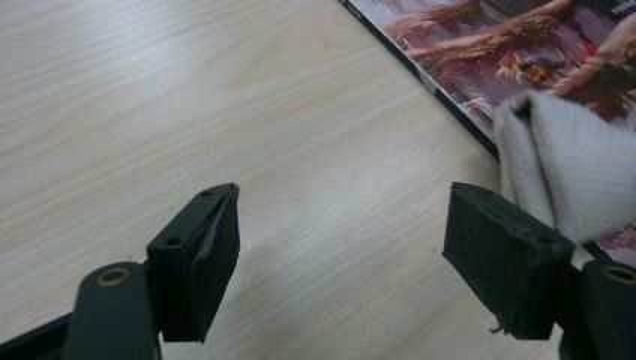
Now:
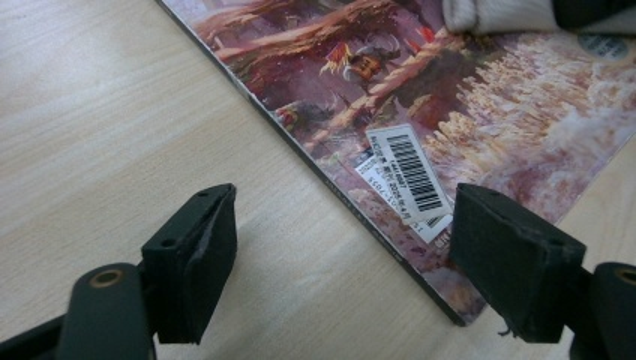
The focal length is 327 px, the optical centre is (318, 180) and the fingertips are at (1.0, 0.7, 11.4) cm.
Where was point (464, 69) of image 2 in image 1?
[627, 83]
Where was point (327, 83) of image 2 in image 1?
[505, 84]
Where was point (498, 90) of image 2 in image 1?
out of view
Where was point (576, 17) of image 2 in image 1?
out of view
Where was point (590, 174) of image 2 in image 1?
out of view
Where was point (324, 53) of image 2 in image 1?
[497, 59]
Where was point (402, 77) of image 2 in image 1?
[569, 85]
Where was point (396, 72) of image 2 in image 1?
[563, 81]
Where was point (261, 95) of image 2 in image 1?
[449, 90]
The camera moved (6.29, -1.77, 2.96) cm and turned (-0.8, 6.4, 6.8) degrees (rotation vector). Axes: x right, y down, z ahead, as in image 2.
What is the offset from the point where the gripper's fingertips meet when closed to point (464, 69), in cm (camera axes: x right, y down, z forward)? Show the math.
Match in image 1: (627, 83)
Lens distortion: small
Without the rotation = (627, 83) rotated by (0.8, -6.4, -6.8) degrees = (553, 56)
Shift in x = 553 − 464 = 89 px
Pixels from centre = 553 − 318 = 235 px
Depth = (focal length × move right − pixels from centre × move ahead) / shift = (327 × 6.29 − 235 × 2.96) / 89 = (2056.83 − 695.6) / 89 = 1361.23 / 89 = 15.3 cm
Right of the camera = (x − centre x) × depth / focal length = (464 − 318) × 15.3 / 327 = 6.8 cm
Down from the camera = (y − centre y) × depth / focal length = (69 − 180) × 15.3 / 327 = -5.2 cm
From the fingertips = (right, down, depth) − fingertips = (6.8, -5.2, 15.3) − (1.0, 0.7, 11.4) = (5.8, -5.9, 3.9) cm
Between the fingers? no
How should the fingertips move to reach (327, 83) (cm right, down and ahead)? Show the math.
Match in image 1: (505, 84)
Lens distortion: small
Without the rotation = (505, 84) rotated by (0.8, -6.4, -6.8) degrees = (448, 66)
Shift in x = 448 − 327 = 121 px
Pixels from centre = 448 − 318 = 130 px
Depth = (focal length × move right − pixels from centre × move ahead) / shift = (327 × 6.29 − 130 × 2.96) / 121 = (2056.83 − 384.8) / 121 = 1672.03 / 121 = 13.8 cm
Right of the camera = (x − centre x) × depth / focal length = (327 − 318) × 13.8 / 327 = 0.4 cm
Down from the camera = (y − centre y) × depth / focal length = (83 − 180) × 13.8 / 327 = -4.1 cm
From the fingertips = (right, down, depth) − fingertips = (0.4, -4.1, 13.8) − (1.0, 0.7, 11.4) = (-0.6, -4.8, 2.4) cm
Between the fingers? no
